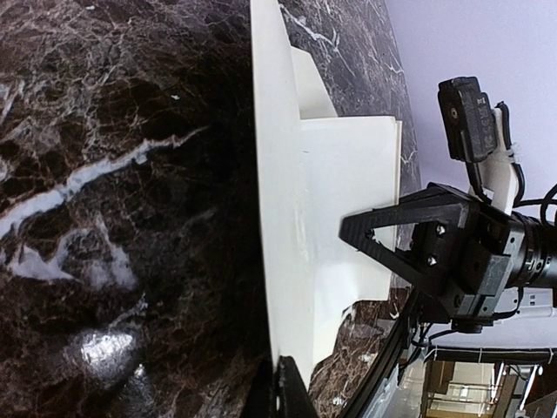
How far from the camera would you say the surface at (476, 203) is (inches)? roughly 6 inches
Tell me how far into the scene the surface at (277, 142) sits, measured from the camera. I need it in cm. roughly 12 centimetres
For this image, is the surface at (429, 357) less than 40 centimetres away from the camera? nope
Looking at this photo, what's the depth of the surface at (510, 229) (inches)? roughly 5 inches
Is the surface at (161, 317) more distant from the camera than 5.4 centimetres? yep
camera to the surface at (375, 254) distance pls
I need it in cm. roughly 18 centimetres
